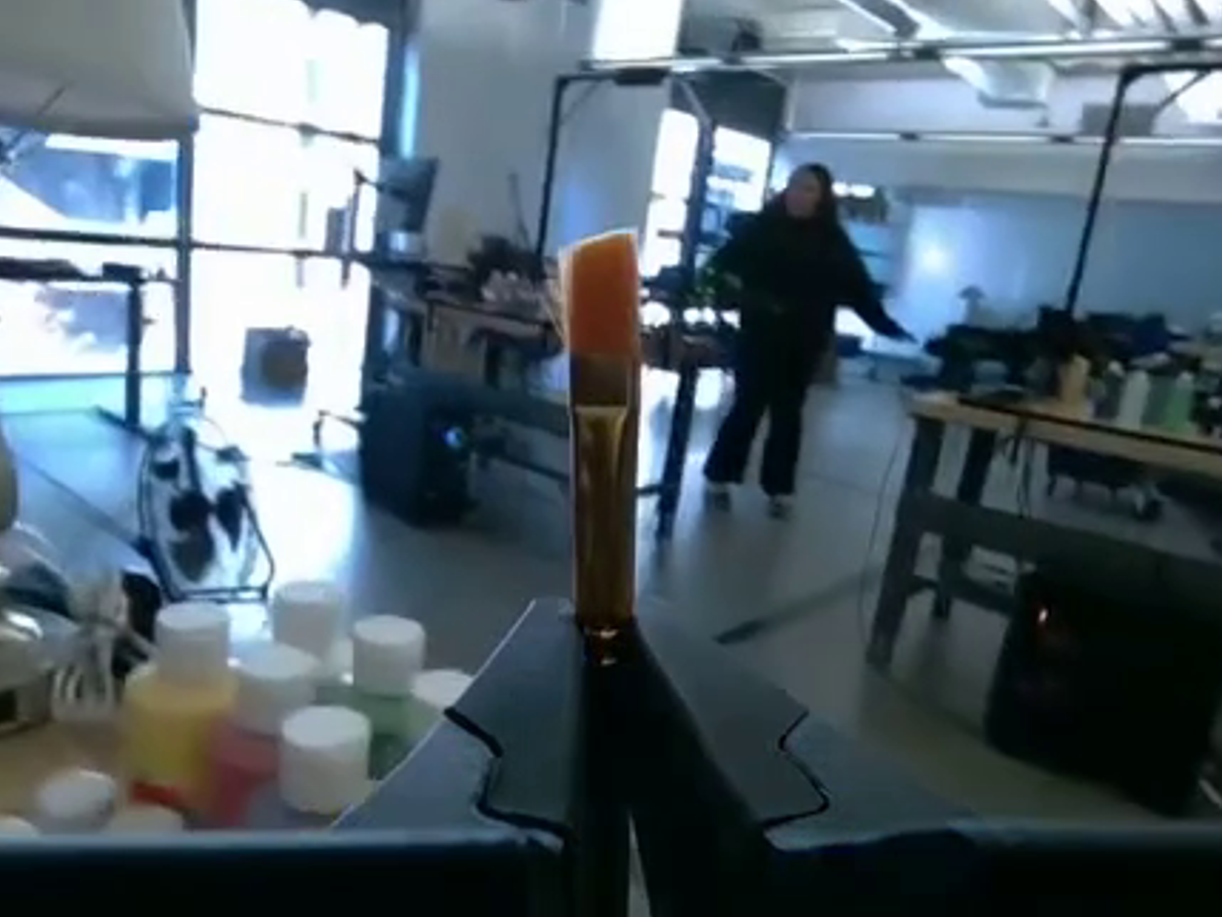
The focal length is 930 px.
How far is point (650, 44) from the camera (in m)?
4.88
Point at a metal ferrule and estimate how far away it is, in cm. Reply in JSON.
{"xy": [602, 616], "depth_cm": 9.7}
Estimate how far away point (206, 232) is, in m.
4.49
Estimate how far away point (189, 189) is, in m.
4.39
